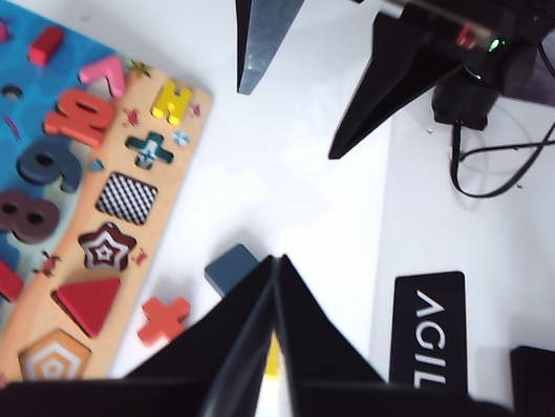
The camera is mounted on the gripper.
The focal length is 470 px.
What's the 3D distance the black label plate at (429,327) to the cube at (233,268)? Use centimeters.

Looks like 23.0 centimetres.

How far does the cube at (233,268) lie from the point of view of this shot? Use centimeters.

Approximately 44.5 centimetres.

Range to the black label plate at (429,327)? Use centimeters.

About 51.5 centimetres from the camera.

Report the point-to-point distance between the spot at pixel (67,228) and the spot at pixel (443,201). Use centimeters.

It comes to 44.0 centimetres.

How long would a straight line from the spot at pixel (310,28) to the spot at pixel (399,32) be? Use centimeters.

Roughly 49.4 centimetres in a straight line.

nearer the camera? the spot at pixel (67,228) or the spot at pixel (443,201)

The nearer one is the spot at pixel (67,228).

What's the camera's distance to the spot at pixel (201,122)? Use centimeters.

The spot at pixel (201,122) sits about 55.2 centimetres away.

